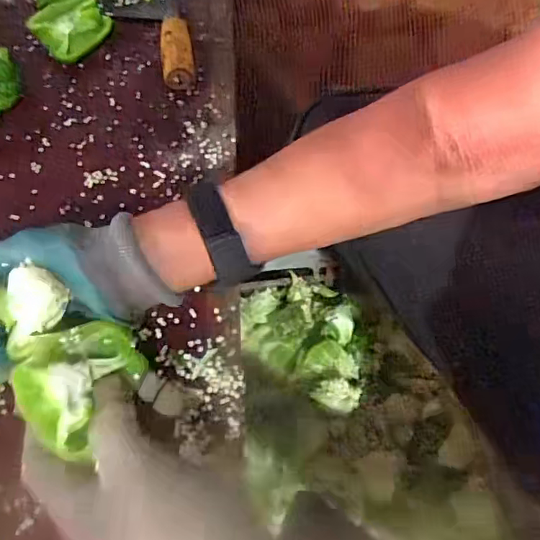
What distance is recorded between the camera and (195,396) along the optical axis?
397 mm

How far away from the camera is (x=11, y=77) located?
48.8 centimetres

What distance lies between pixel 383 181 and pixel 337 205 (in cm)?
3.0

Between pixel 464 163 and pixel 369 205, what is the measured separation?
5.8 cm

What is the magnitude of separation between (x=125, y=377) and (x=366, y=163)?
0.651 ft

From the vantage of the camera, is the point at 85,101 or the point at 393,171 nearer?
the point at 393,171

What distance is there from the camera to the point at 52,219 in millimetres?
467

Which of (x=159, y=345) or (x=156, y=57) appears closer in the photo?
(x=159, y=345)

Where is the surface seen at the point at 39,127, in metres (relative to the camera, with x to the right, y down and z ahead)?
(-0.224, -0.143, 0.498)

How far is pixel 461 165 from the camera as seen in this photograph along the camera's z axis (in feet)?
0.94

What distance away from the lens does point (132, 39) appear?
531mm

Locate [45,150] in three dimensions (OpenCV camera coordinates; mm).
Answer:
(-215, -118, 491)

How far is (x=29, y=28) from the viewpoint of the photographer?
1.711ft

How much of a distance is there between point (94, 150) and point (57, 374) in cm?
25.3

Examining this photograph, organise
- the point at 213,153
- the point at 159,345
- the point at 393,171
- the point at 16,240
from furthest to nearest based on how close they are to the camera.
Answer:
1. the point at 213,153
2. the point at 159,345
3. the point at 16,240
4. the point at 393,171

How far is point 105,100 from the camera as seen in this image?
51.5 centimetres

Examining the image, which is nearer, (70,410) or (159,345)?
(70,410)

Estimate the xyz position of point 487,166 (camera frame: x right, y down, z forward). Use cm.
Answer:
(12.1, -5.9, 28.4)

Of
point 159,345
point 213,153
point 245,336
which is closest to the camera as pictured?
point 159,345

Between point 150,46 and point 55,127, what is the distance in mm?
128

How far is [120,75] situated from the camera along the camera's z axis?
52.5 cm

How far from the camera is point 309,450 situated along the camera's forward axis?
485mm

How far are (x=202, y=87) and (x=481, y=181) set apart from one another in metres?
0.32
